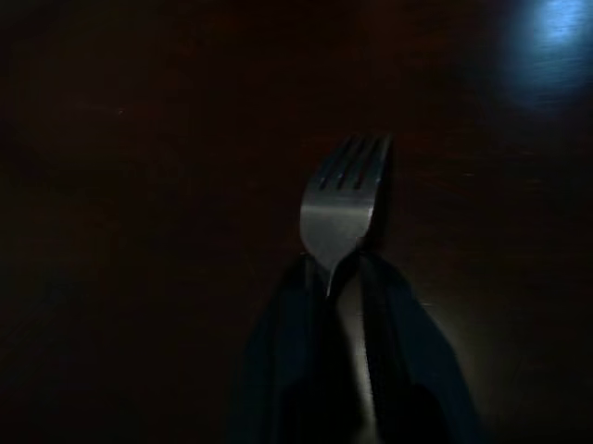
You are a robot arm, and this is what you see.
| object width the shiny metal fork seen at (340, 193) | 2.1 centimeters. |
